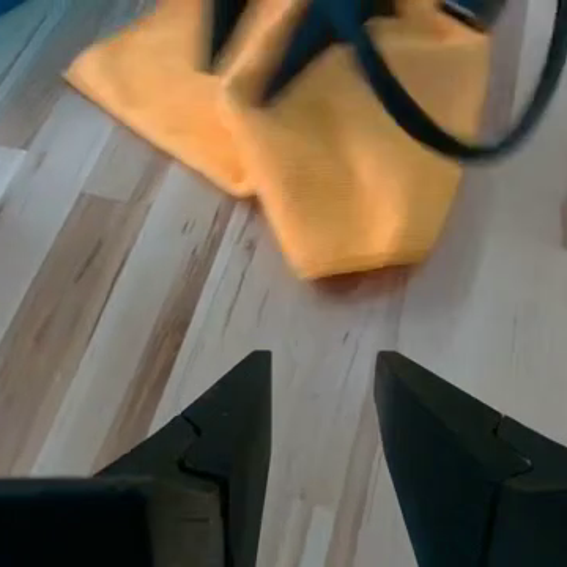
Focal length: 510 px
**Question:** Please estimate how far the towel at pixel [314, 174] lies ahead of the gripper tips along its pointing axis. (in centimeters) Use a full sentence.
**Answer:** The gripper's remaining advance to be level with the towel at pixel [314, 174] is 15.1 centimeters.

